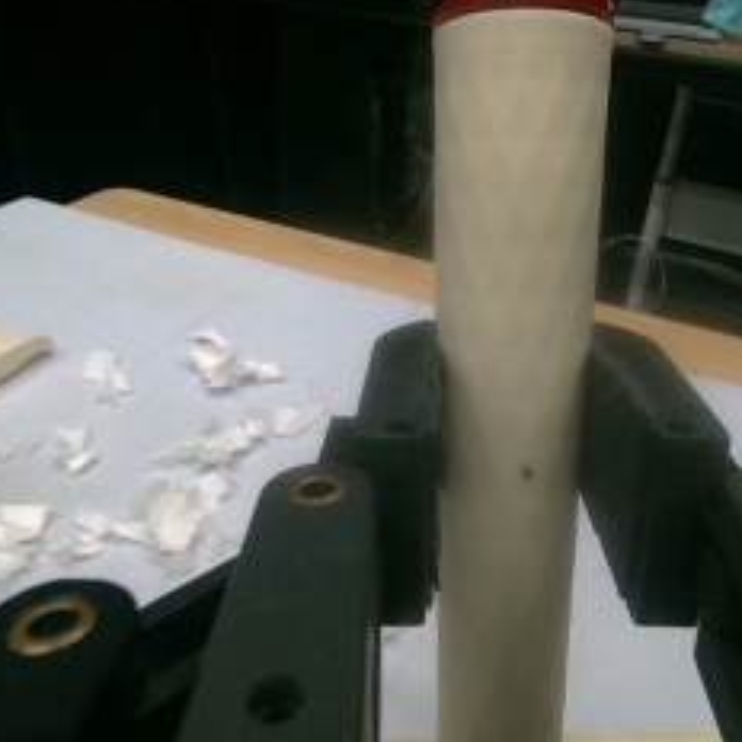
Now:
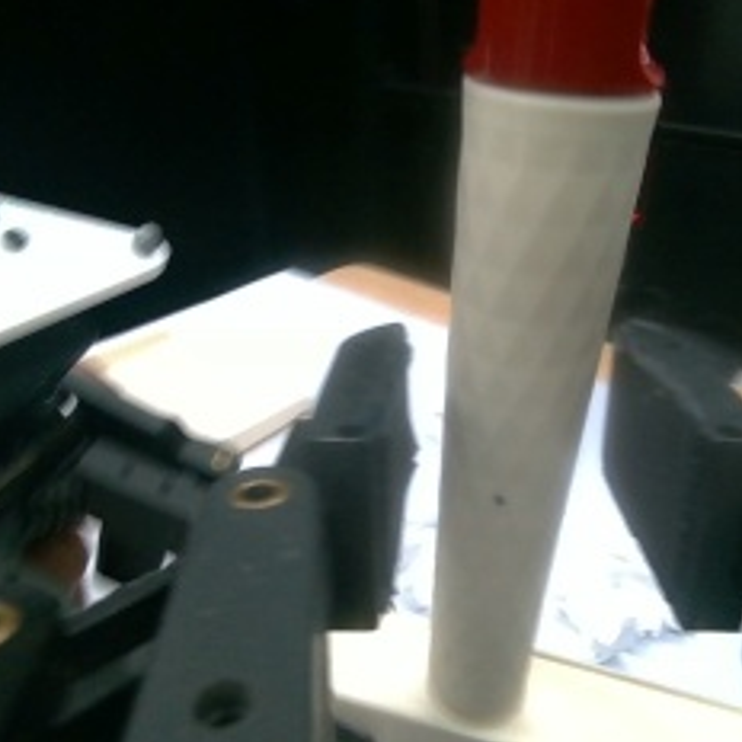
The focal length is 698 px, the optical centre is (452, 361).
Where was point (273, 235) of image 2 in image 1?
[40, 165]
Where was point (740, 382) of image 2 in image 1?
hidden
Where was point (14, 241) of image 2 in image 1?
moved
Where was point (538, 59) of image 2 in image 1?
moved
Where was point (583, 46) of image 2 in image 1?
moved
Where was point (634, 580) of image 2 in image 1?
hidden
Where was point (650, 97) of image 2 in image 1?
moved
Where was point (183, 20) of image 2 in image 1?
out of view
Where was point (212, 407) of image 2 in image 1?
out of view
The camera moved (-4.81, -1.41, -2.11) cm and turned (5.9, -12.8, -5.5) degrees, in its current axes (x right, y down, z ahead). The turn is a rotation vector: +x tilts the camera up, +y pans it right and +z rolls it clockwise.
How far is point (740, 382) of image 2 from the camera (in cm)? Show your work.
Same point in image 1: hidden, so can't triangulate
Depth by eye ≈ 182.5 cm
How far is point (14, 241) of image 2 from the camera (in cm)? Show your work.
Same point in image 1: it moved, so can't triangulate
Depth by eye ≈ 13.8 cm
